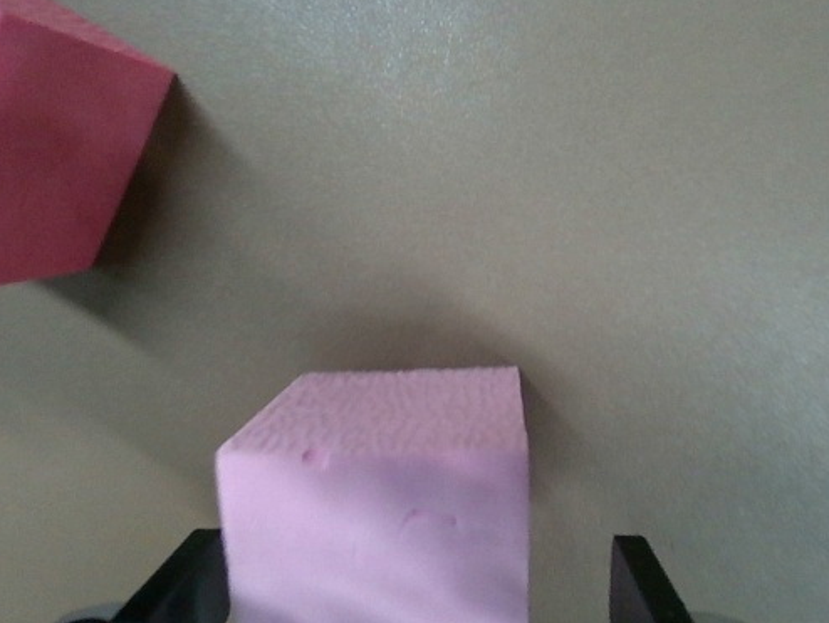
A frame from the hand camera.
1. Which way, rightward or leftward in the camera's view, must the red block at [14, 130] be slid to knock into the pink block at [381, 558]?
rightward
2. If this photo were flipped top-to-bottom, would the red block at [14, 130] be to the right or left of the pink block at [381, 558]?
left
